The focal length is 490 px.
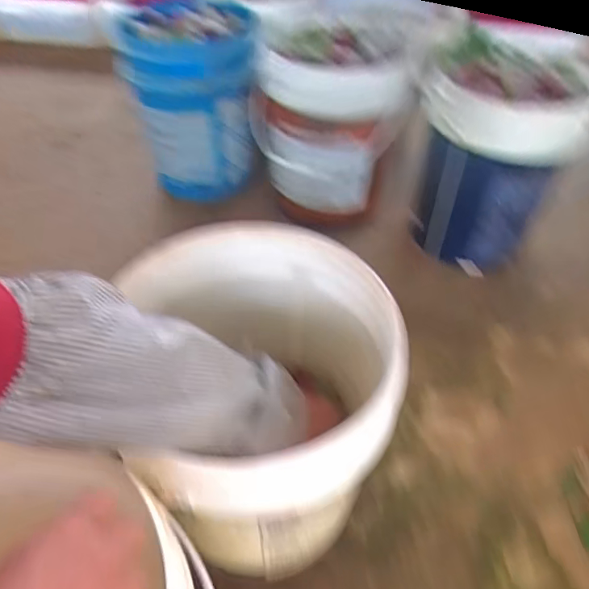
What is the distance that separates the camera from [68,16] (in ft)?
4.380

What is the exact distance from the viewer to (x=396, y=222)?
3.469 feet

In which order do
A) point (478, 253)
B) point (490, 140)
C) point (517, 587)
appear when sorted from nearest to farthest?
point (517, 587)
point (490, 140)
point (478, 253)

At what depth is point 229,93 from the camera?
95.4cm

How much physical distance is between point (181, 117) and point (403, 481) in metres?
0.809

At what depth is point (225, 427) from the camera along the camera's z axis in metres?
0.417

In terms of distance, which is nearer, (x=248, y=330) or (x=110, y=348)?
(x=110, y=348)

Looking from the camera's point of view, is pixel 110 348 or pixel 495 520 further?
pixel 495 520

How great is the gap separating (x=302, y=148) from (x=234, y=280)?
470 mm

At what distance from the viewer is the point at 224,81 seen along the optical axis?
0.915 meters

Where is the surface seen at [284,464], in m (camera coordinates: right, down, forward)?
(-0.008, 0.131, 0.378)

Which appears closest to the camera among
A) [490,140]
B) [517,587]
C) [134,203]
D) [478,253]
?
[517,587]

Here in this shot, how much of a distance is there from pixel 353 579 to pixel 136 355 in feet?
1.572

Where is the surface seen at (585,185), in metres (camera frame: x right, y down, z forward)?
(0.658, -0.247, 1.106)

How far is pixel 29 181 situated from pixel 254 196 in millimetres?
607

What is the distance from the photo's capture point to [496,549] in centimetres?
66.5

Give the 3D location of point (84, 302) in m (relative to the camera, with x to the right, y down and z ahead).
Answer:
(-0.135, 0.005, 0.314)

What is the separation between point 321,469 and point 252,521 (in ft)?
0.285

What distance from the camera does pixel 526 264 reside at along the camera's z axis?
1.055 metres

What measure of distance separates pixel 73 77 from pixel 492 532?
146.7cm

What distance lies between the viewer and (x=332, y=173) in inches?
39.78

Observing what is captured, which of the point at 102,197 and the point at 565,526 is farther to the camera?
the point at 102,197

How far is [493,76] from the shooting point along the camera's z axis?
763 mm
